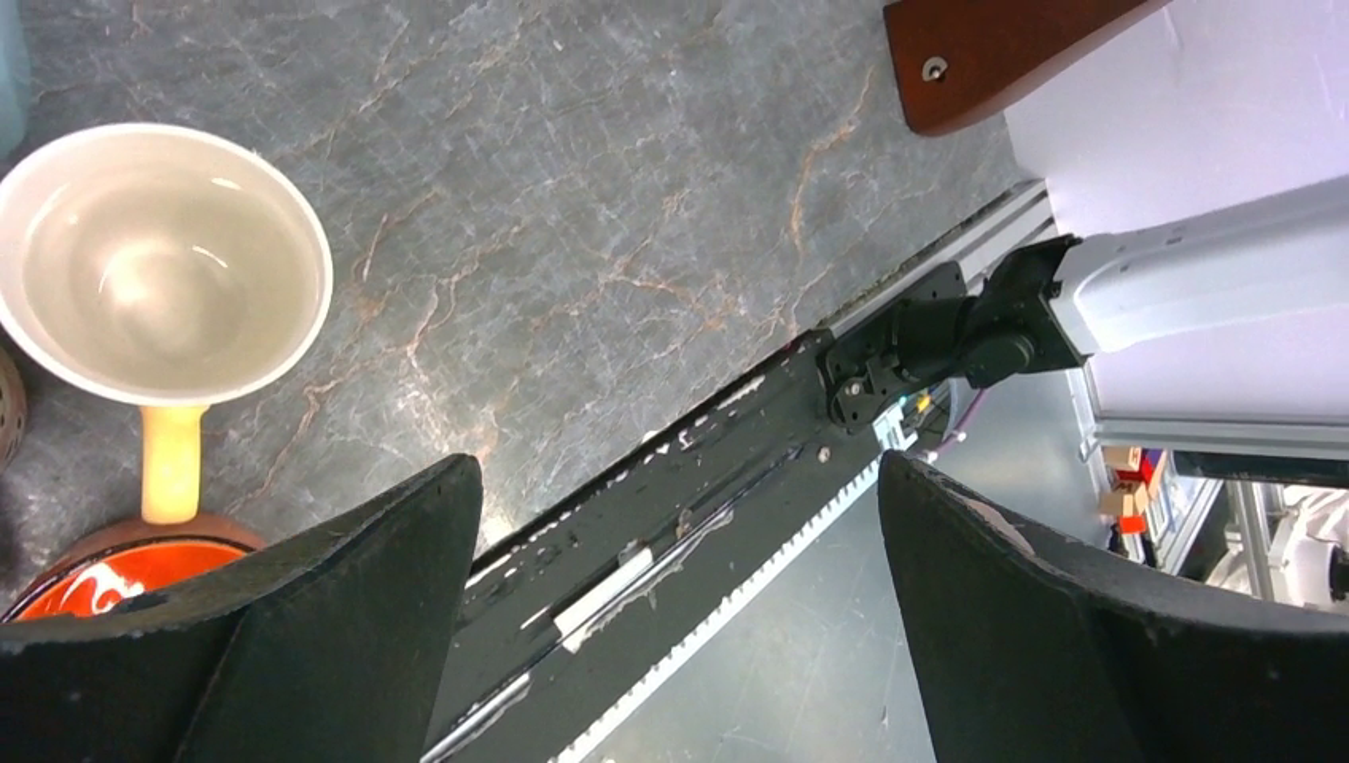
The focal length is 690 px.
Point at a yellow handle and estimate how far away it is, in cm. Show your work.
Pixel: (171, 469)
Edge pixels: (174, 407), (174, 523)
Apparent span = 523 − 407 = 116 px
Real span ≈ 3.6 cm
Depth = focal length × real span / apparent span = 690 × 3.6 / 116 = 21.4 cm
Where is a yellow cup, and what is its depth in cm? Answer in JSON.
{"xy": [166, 258], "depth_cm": 26.8}
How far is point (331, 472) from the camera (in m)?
0.310
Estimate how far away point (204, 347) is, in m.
0.275
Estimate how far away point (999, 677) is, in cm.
9.2
